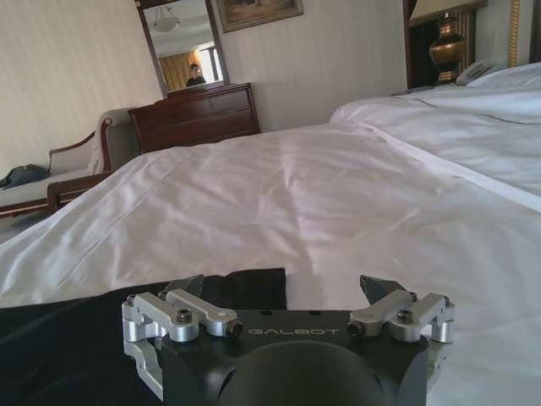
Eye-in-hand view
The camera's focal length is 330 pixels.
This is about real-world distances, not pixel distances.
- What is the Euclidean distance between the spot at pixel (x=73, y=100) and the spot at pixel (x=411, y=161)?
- 3.77 m
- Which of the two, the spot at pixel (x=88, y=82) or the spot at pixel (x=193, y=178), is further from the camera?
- the spot at pixel (x=88, y=82)
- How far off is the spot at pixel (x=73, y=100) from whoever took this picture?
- 3.50 m
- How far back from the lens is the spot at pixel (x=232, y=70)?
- 3.39 m
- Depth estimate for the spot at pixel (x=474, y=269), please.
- 0.35 m
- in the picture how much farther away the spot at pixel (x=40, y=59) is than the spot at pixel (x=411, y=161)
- 2.59 m
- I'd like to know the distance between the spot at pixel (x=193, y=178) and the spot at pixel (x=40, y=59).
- 3.45 m
